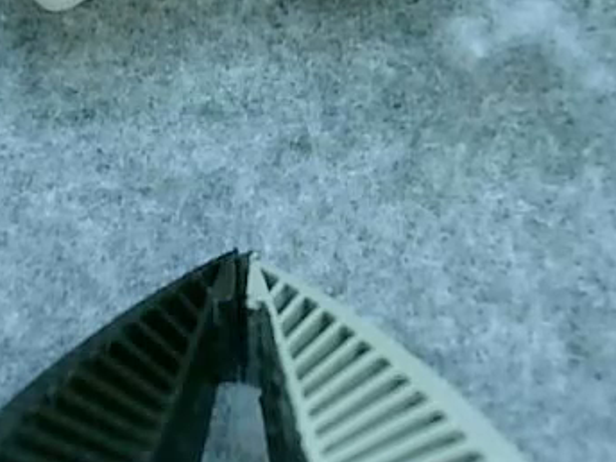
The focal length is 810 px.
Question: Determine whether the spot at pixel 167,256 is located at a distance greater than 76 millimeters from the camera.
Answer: Yes

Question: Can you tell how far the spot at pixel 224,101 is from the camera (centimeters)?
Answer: 13.2

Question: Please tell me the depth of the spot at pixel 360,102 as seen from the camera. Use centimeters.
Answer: 13.2

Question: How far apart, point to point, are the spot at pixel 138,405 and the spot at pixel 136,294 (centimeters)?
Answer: 3.8

